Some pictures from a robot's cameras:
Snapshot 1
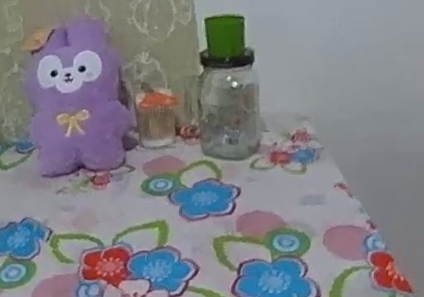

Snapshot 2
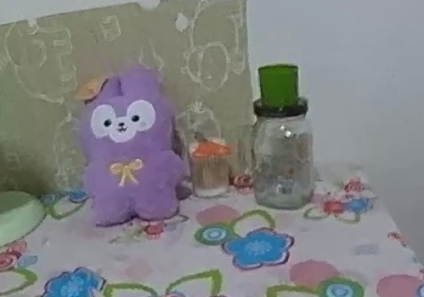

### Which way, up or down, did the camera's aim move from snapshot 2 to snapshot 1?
down

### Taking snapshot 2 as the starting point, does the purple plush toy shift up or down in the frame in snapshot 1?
up

